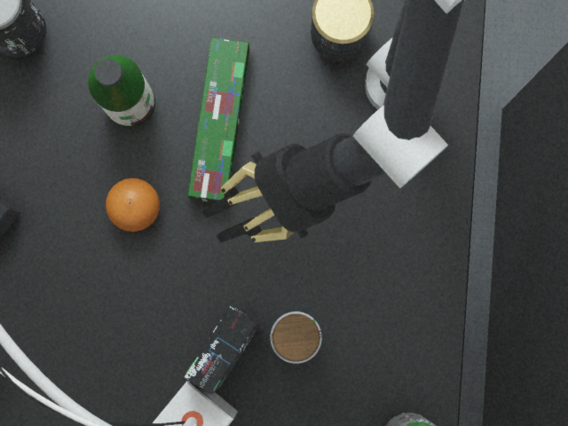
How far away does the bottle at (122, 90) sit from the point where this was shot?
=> 1.43 meters.
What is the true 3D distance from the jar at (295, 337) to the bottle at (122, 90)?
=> 0.35 meters.
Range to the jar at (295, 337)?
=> 1.44 meters.
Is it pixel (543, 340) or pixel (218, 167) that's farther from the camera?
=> Pixel (543, 340).
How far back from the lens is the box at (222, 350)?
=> 1.38 meters.
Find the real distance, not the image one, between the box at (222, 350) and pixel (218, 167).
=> 0.26 meters.
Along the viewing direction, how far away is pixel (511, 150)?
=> 2.34 meters.
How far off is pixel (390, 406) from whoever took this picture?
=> 1.55 meters.
